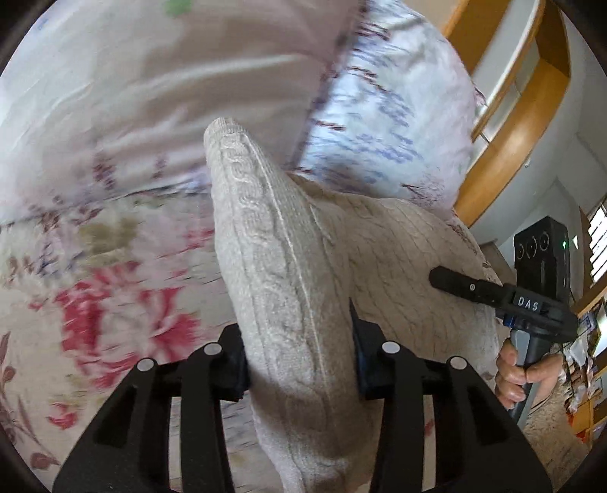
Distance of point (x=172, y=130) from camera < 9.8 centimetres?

No

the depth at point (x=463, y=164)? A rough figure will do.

About 36 centimetres

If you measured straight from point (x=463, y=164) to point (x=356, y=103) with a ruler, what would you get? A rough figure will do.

About 28 centimetres

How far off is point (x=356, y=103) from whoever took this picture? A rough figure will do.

About 25 centimetres

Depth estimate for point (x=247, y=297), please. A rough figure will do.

About 9 centimetres

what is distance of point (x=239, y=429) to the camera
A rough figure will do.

About 12 centimetres

